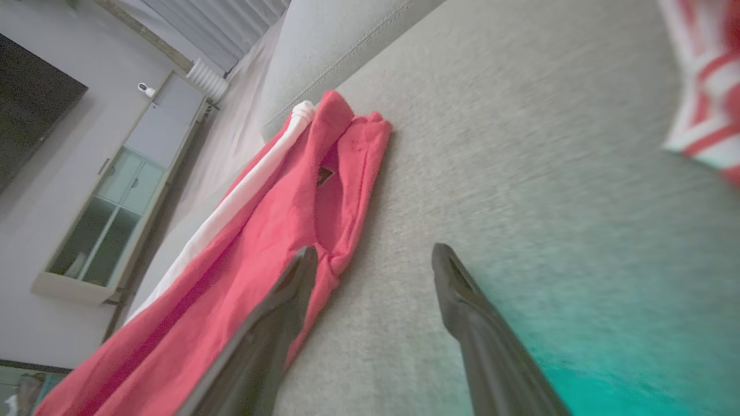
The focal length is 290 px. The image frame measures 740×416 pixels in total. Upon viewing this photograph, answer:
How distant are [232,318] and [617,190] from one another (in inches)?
6.44

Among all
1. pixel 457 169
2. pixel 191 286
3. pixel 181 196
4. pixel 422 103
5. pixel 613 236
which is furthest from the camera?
pixel 181 196

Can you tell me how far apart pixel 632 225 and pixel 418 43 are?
192 mm

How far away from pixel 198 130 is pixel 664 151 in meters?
3.457

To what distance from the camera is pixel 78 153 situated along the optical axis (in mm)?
2020

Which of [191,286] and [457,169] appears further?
[191,286]

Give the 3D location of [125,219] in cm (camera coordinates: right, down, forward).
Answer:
(-164.5, -7.7, 187.0)

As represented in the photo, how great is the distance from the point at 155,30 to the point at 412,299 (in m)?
4.137

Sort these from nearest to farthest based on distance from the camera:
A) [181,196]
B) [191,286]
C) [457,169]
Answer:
[457,169] → [191,286] → [181,196]

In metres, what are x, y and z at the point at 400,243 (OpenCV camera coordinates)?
(0.014, 0.006, 0.130)

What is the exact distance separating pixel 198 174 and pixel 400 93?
8.026 feet

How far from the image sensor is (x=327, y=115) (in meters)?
0.162

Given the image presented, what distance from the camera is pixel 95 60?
2.305 m

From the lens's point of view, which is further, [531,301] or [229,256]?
[229,256]

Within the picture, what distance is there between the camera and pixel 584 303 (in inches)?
3.14

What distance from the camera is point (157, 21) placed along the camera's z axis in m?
2.937

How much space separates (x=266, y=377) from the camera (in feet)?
0.216

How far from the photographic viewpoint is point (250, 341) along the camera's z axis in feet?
0.222

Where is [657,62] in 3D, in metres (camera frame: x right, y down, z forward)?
(0.098, -0.058, 0.091)

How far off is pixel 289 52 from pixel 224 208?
44.9 centimetres

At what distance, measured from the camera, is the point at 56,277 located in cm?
148.5

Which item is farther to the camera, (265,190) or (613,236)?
(265,190)

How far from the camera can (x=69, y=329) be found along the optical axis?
167.4 centimetres
